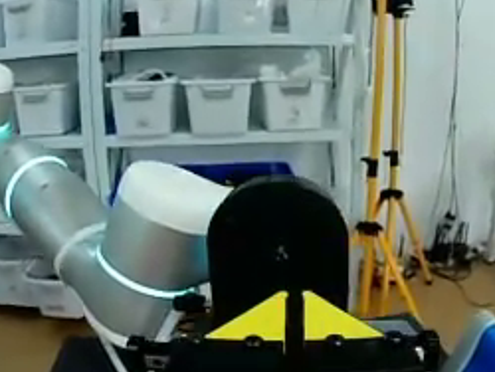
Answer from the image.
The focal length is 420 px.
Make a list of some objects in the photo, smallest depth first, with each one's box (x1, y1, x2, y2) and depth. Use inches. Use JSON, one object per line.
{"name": "white plastic bin", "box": [24, 259, 85, 319], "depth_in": 62.6}
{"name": "white plastic bin", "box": [109, 77, 178, 137], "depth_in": 63.9}
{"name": "white plastic bin", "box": [14, 83, 77, 137], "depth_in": 64.4}
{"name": "white plastic bin", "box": [180, 79, 255, 137], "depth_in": 65.5}
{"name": "white plastic bin", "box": [259, 77, 329, 131], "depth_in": 68.6}

